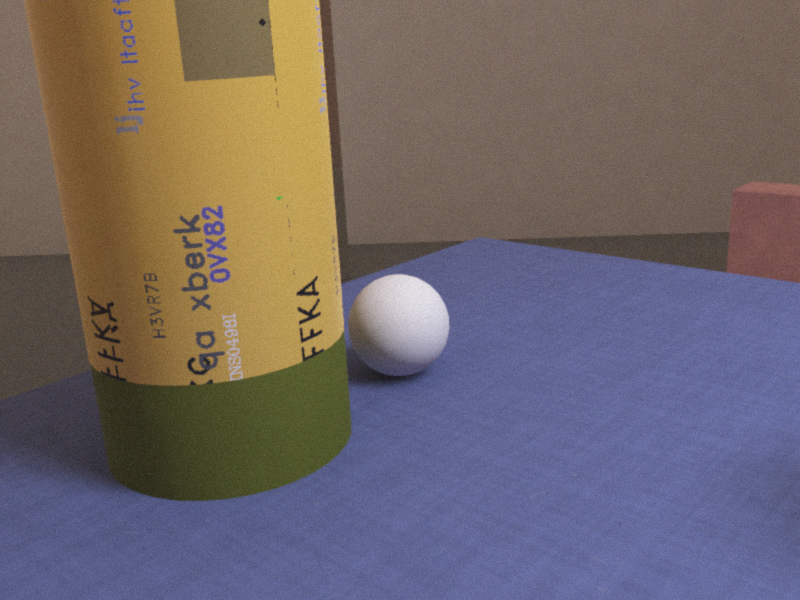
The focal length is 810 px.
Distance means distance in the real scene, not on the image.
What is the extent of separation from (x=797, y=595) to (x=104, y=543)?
189mm

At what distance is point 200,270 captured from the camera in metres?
0.234

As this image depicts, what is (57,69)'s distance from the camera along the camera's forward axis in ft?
0.740

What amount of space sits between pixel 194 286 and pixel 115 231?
27 millimetres

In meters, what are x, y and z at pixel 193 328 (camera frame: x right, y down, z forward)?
(-0.061, 0.008, 0.239)

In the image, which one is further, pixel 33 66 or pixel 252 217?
pixel 33 66

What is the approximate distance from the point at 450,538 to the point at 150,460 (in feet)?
0.322

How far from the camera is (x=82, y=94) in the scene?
0.223 meters

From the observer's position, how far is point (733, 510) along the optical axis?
0.236 m

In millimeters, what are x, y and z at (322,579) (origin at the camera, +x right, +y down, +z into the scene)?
(-21, 75, 216)

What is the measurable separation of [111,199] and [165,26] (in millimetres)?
51

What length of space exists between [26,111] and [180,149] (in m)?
3.777

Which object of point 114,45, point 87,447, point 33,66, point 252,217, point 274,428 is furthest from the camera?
point 33,66

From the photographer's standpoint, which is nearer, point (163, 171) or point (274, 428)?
point (163, 171)

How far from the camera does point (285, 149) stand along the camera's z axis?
0.238 m

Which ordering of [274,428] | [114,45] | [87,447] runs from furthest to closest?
[87,447], [274,428], [114,45]

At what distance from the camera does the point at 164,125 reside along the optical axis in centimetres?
22.1

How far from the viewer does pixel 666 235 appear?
349.8cm

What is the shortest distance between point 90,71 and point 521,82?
3319 millimetres

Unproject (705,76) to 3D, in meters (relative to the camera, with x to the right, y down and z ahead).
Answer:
(1.253, -0.917, 3.315)

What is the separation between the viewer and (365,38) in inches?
132.44

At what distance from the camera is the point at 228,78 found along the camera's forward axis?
0.222 meters
